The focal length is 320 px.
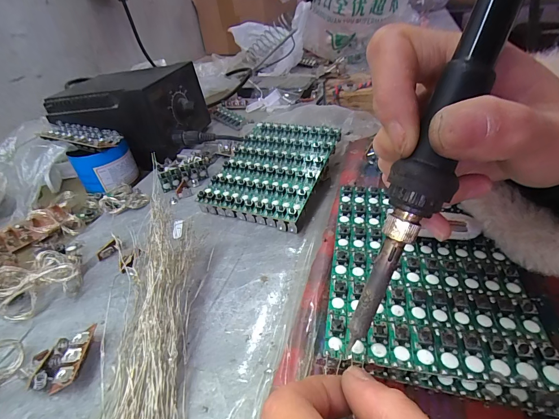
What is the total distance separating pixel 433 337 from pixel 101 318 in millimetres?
192

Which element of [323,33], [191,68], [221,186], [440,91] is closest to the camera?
[440,91]

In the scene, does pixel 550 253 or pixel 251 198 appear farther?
pixel 251 198

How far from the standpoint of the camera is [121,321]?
199 mm

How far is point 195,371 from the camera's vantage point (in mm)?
170

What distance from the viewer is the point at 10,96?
419 mm

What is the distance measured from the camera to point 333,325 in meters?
0.15

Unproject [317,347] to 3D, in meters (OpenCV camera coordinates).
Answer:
(0.020, 0.074, 0.170)

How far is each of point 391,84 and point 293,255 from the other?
14.7 centimetres

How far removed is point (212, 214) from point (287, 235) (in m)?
0.07

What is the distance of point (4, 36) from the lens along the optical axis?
0.40 metres

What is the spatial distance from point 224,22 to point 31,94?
513 millimetres

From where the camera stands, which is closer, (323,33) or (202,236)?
(202,236)

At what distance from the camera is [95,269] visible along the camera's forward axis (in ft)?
0.78

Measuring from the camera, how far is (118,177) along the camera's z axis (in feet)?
1.06

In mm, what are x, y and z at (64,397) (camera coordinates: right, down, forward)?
(-112, 98, 165)

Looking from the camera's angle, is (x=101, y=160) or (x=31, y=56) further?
(x=31, y=56)

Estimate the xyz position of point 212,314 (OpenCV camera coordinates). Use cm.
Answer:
(-4.2, 6.6, 19.8)

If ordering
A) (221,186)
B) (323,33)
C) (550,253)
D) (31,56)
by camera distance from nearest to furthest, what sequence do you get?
(550,253), (221,186), (31,56), (323,33)

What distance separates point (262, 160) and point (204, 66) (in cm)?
40.2

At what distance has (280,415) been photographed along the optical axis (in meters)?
0.09

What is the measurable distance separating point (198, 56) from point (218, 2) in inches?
5.69

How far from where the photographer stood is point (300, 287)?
0.21m
